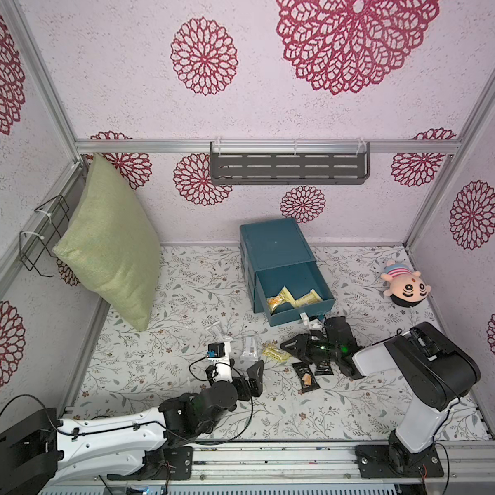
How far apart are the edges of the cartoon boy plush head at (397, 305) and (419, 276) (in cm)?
11.9
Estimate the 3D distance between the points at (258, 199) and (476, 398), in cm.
93.4
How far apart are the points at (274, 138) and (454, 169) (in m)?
0.59
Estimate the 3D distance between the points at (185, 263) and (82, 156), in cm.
48.5
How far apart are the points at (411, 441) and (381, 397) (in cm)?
23.9
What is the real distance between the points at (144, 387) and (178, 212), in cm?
62.7
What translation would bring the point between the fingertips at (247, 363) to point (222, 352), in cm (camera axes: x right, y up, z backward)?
-5.5, 5.4, 9.8
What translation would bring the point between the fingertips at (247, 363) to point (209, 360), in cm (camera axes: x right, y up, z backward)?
-8.5, 3.7, 10.2
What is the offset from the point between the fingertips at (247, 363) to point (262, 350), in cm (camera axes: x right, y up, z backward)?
4.6, -0.2, -14.6
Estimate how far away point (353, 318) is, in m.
1.03
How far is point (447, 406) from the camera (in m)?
0.51
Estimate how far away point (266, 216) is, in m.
1.19
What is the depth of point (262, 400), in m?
0.85
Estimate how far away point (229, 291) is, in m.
1.10
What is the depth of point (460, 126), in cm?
92.9
